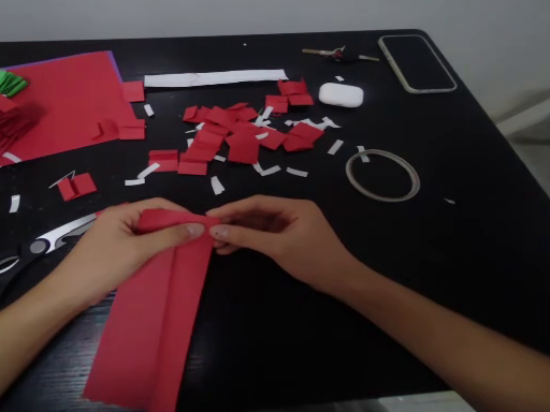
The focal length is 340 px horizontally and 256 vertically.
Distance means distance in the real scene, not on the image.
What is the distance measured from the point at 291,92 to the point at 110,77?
261 mm

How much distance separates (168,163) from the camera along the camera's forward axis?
391 mm

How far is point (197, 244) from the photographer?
31.7 cm

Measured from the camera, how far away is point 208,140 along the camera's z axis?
408 millimetres

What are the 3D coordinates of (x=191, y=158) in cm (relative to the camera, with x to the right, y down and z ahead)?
(-9.9, -7.3, 39.8)

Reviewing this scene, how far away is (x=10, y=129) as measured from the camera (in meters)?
0.344

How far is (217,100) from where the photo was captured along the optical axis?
43.4 centimetres

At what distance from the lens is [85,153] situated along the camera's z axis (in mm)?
379

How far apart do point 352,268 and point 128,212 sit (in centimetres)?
19.8

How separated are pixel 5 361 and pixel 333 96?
0.484 meters

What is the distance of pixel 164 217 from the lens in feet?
1.029

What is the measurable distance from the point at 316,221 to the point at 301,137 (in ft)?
0.563

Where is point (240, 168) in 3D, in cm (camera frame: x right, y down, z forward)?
(-4.1, -5.7, 41.1)

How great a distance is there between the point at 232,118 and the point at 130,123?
5.26 inches

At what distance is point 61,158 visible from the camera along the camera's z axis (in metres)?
0.373

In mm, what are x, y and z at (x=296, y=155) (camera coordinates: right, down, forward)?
(26, -82, 430)

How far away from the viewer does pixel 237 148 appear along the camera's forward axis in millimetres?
412
